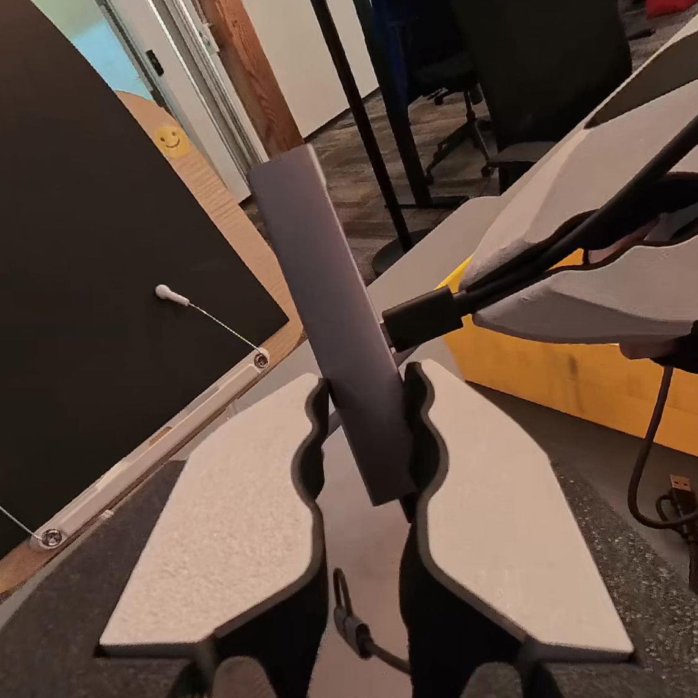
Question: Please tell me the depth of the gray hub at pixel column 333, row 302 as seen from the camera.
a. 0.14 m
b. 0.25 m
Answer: a

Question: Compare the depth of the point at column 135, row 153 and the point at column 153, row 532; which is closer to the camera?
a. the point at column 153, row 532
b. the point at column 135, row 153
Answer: a

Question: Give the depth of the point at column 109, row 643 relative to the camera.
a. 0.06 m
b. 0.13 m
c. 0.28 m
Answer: a

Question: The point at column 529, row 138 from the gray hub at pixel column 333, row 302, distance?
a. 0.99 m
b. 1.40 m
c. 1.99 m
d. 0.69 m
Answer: b

